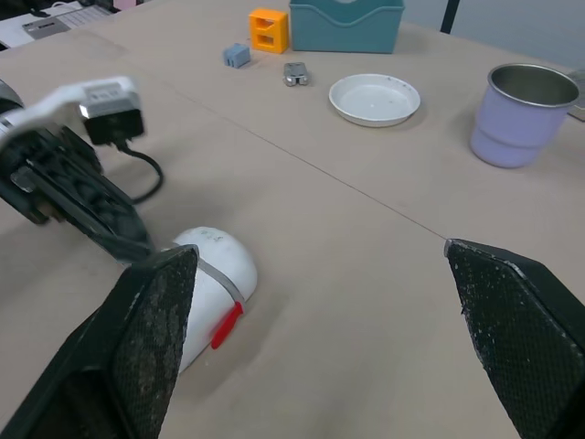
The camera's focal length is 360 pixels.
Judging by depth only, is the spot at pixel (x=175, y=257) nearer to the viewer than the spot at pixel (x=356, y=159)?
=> yes
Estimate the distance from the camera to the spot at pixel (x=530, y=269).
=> 7.2 centimetres
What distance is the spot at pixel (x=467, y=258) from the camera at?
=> 9.1 centimetres
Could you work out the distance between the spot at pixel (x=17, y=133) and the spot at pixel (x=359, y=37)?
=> 45.3 centimetres
